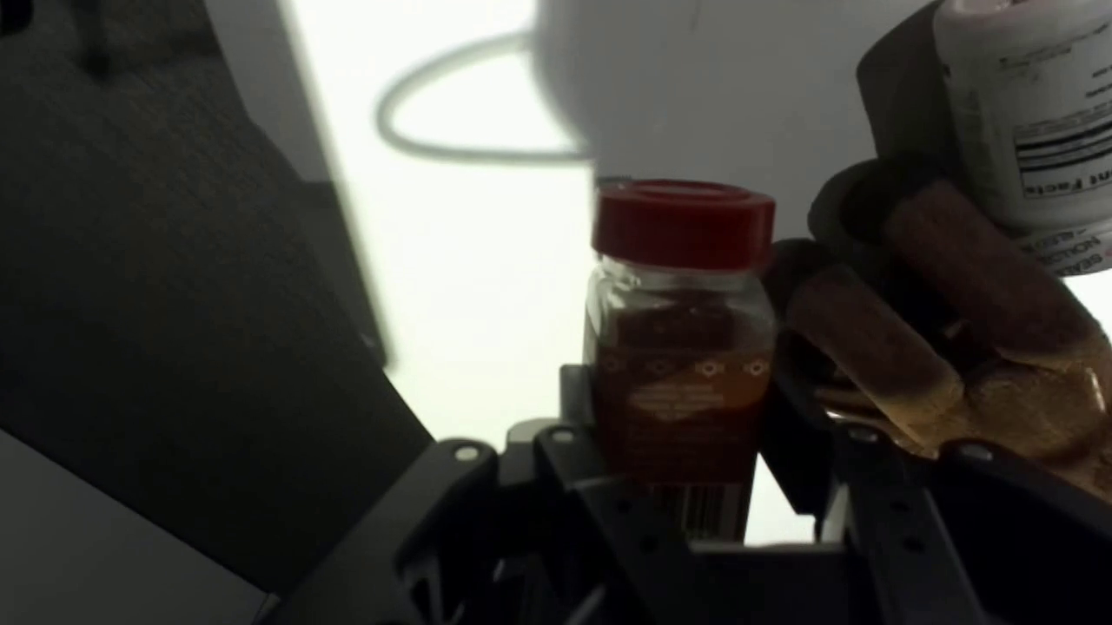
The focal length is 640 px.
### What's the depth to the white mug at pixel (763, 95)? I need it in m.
0.209 metres

